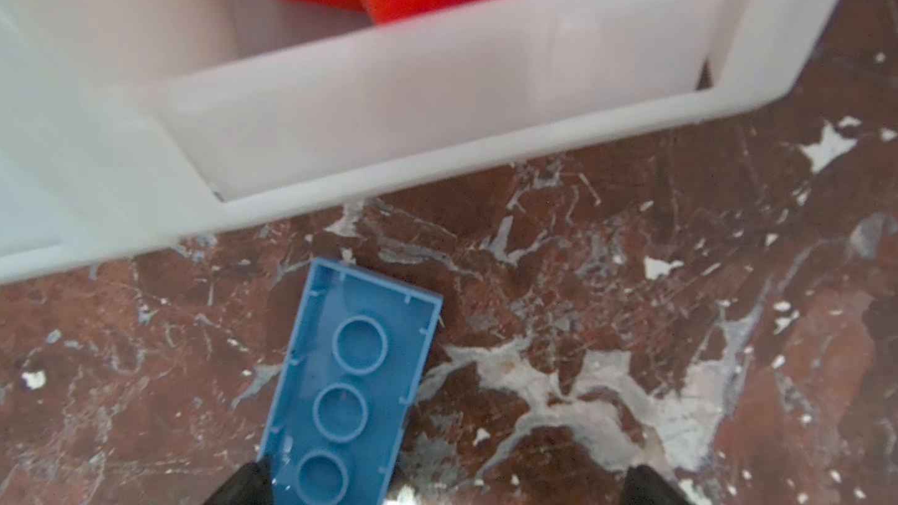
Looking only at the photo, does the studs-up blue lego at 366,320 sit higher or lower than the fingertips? Higher.
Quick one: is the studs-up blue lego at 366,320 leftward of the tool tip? Yes.
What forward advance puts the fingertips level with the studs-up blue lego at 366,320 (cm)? 2.0 cm.
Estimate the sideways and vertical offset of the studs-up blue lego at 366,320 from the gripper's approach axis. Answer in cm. Left: 1.6 cm, up: 2.8 cm.
